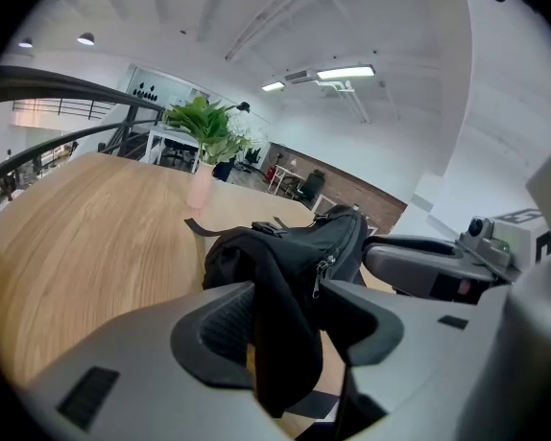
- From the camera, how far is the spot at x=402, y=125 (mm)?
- 1980 mm
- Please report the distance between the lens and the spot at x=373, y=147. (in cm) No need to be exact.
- 251 cm
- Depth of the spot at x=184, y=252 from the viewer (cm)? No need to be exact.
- 25 cm
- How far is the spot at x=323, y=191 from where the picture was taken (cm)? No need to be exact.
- 350 cm
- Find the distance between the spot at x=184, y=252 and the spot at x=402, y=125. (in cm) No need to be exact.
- 383 cm
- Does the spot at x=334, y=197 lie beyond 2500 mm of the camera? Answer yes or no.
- Yes
